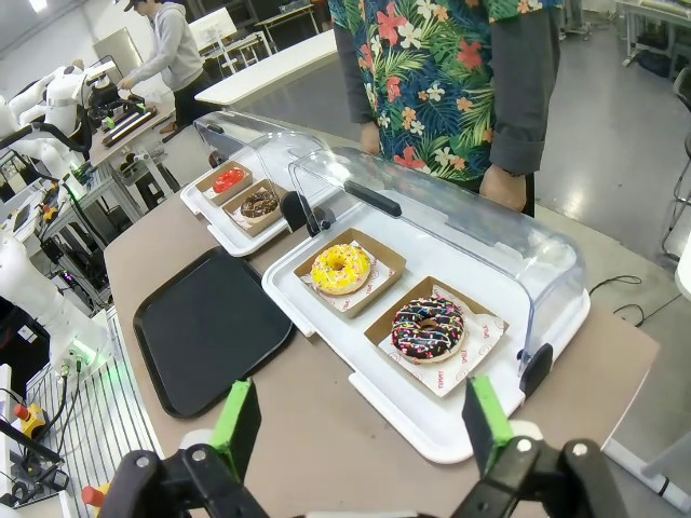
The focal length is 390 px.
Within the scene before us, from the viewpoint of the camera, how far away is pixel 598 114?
2229 millimetres

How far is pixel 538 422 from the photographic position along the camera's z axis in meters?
0.381

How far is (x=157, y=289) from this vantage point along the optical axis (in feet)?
2.562

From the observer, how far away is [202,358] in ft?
1.982

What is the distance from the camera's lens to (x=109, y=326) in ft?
2.974

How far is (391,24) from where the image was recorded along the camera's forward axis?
543mm

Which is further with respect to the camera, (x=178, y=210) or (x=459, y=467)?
(x=178, y=210)

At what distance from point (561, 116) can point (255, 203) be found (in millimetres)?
2490

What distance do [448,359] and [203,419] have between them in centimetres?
36.0

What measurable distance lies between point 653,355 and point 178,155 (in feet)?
11.551

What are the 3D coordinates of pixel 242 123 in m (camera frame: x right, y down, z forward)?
(-0.235, -0.325, 0.820)

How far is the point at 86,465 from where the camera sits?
64.7 centimetres

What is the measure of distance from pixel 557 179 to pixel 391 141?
5.346 feet

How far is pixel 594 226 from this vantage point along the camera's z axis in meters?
1.607

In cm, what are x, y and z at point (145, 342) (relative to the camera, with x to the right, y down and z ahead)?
(-38.9, 14.6, 67.5)

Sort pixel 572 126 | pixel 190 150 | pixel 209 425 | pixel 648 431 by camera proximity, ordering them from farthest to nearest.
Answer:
pixel 190 150 > pixel 572 126 > pixel 648 431 > pixel 209 425

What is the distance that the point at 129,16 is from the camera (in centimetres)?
401.4

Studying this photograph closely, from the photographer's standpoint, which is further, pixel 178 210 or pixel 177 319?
pixel 178 210

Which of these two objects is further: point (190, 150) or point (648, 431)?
point (190, 150)

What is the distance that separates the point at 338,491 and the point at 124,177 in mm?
2363

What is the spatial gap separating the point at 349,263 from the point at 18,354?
2228mm

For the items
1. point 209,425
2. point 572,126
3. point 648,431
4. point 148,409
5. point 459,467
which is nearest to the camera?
point 459,467

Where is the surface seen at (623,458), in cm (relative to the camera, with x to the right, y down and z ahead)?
(86.1, 59.4, 88.0)
